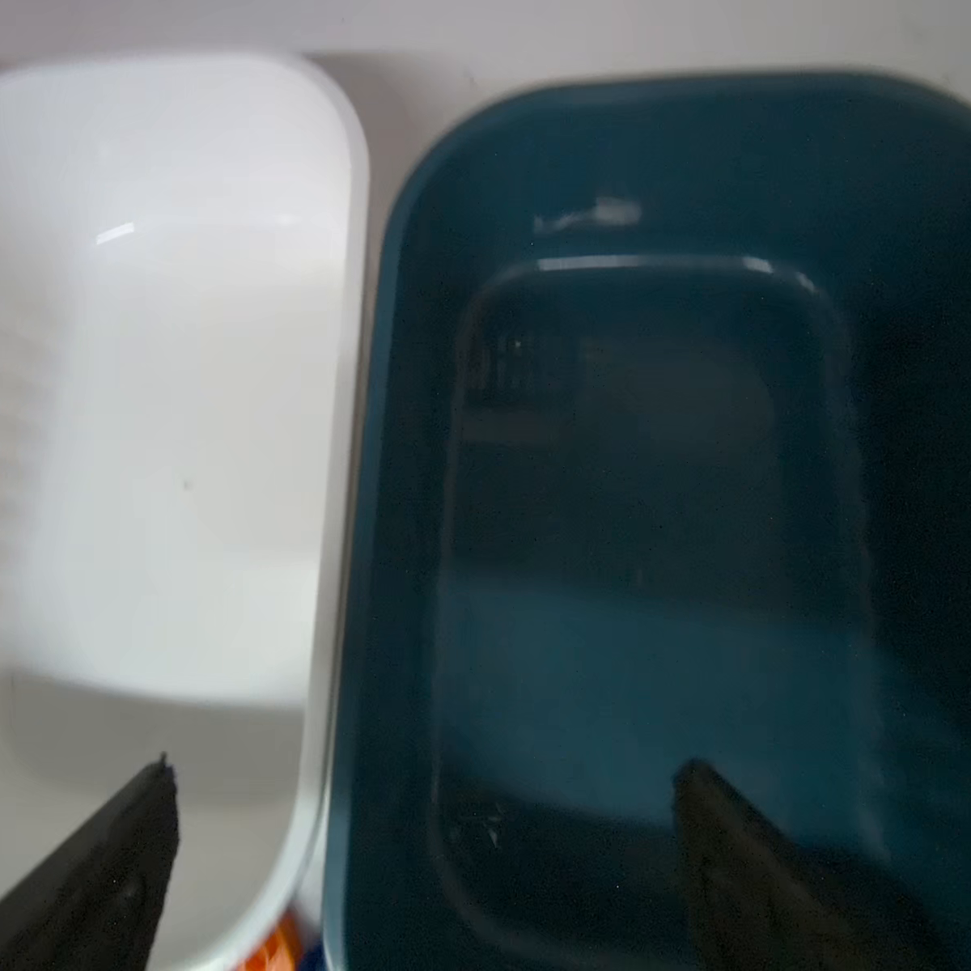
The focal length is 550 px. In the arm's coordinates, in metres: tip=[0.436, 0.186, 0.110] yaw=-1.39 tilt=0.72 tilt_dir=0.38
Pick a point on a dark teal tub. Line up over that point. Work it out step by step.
Dark teal tub: pixel (747, 504)
Where the gripper would land: (469, 707)
Offset right in the image ≈ 0.094 m
Offset up in the image ≈ 0.061 m
Image right, in the arm's axes = (cos(yaw), sin(yaw)) = (cos(-1.39), sin(-1.39)) = (0.180, -0.984)
Image up, in the arm's axes = (-sin(yaw), cos(yaw)) = (0.984, 0.180)
Move = offset right × image right + offset up × image up = 0.094 × (0.180, -0.984) + 0.061 × (0.984, 0.180) = (0.077, -0.082) m
Goal = tip + move = (0.436, 0.186) + (0.077, -0.082) = (0.513, 0.104) m
Distance to move = √(0.077² + (-0.082)²) = 0.112 m
Lined up before moving (within 0.02 m)? 0.112 ≥ 0.02, so no
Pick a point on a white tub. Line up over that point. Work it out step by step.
White tub: pixel (91, 421)
Where the gripper would land: (469, 707)
Offset right in the image ≈ -0.152 m
Offset up in the image ≈ 0.100 m
Image right, in the arm's axes = (cos(yaw), sin(yaw)) = (cos(-1.39), sin(-1.39)) = (0.180, -0.984)
Image up, in the arm's axes = (-sin(yaw), cos(yaw)) = (0.984, 0.180)
Move = offset right × image right + offset up × image up = -0.152 × (0.180, -0.984) + 0.100 × (0.984, 0.180) = (0.071, 0.168) m
Goal = tip + move = (0.436, 0.186) + (0.071, 0.168) = (0.507, 0.354) m
Distance to move = √(0.071² + 0.168²) = 0.182 m
Lined up before moving (within 0.02 m)? 0.182 ≥ 0.02, so no
